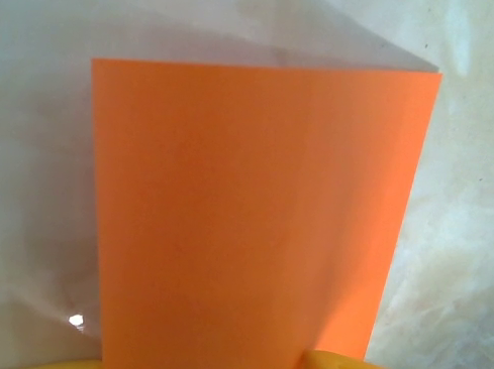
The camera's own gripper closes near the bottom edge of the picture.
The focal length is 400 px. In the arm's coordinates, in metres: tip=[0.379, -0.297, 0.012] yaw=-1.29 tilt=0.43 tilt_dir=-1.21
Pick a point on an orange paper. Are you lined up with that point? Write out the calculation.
Orange paper: at (255, 183)
Spot straight below the gripper: (201, 367)
Error right in the image: about 0.011 m
Error up in the image: about 0.045 m
Image right, in the arm's axes = (cos(yaw), sin(yaw)) = (cos(-1.29), sin(-1.29)) = (0.277, -0.961)
Image up, in the arm's axes = (-sin(yaw), cos(yaw)) = (0.961, 0.277)
Move = error right * image right + error up * image up = 0.011 * (0.277, -0.961) + 0.045 * (0.961, 0.277) = (0.046, 0.002) m
New position = tip + move = (0.379, -0.297) + (0.046, 0.002) = (0.425, -0.295) m
Distance to move = sqrt(0.046^2 + 0.002^2) = 0.046 m
Lined up (within 0.02 m)? 0.046 >= 0.02, so no
